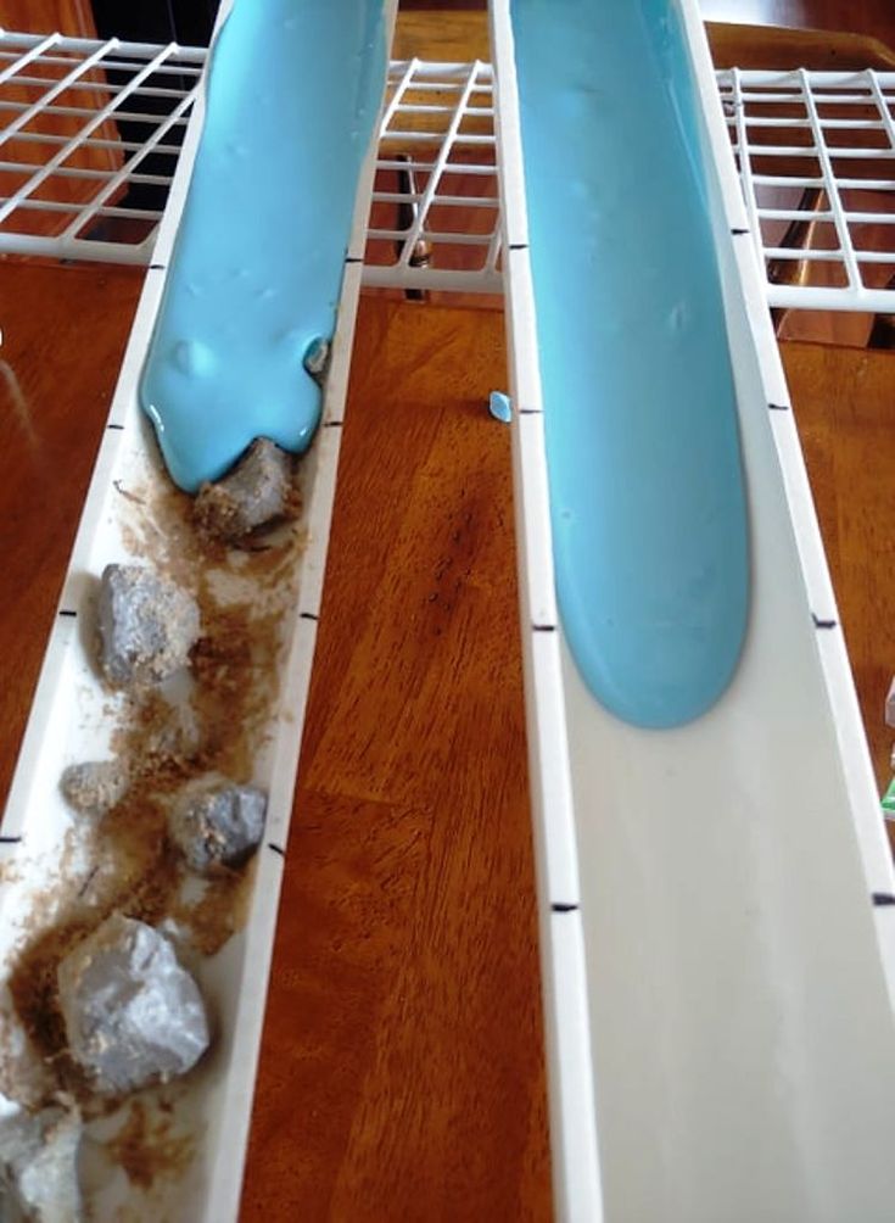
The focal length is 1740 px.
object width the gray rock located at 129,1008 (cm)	4.0
